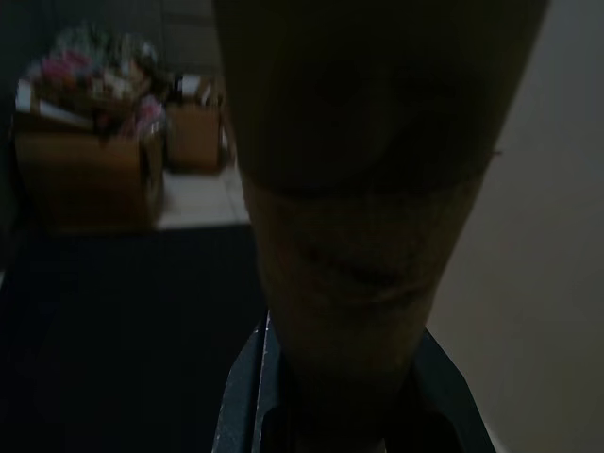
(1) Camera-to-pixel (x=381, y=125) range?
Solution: 4.9 centimetres
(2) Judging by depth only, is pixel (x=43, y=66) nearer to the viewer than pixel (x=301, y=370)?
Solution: no
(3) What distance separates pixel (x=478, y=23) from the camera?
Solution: 4.6 centimetres
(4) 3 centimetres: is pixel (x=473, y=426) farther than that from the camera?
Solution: yes
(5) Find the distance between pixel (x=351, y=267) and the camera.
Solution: 5.9 centimetres
